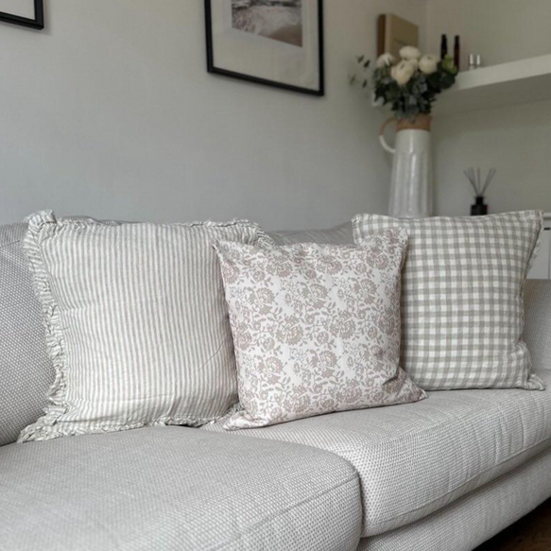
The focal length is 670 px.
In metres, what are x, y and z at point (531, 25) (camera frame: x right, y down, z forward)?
(1.23, -1.20, 3.20)

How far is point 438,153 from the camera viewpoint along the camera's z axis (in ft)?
11.6

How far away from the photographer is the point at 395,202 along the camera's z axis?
3.01m

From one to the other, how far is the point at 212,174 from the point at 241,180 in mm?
147

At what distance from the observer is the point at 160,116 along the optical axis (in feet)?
7.37

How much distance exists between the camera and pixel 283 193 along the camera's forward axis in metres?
2.70

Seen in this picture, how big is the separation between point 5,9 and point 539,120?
246 cm

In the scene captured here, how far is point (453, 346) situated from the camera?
5.44 feet

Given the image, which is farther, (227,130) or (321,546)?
(227,130)

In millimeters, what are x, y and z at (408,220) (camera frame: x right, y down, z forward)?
(349, -144, 1752)

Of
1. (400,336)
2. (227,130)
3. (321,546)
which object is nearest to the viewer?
(321,546)

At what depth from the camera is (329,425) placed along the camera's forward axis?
1.35m

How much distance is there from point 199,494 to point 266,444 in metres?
0.27

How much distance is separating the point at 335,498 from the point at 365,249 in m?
0.68

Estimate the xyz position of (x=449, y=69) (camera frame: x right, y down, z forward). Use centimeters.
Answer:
(75, -89, 289)

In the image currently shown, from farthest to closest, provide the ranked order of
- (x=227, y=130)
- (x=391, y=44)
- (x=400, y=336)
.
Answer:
(x=391, y=44)
(x=227, y=130)
(x=400, y=336)

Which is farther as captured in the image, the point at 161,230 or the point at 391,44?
the point at 391,44

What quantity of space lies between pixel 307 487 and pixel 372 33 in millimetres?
2599

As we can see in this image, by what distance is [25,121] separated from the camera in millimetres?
1903

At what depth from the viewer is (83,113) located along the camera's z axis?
2042 millimetres

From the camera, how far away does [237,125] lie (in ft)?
8.23

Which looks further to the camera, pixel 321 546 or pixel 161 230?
pixel 161 230

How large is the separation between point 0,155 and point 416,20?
2.41 metres
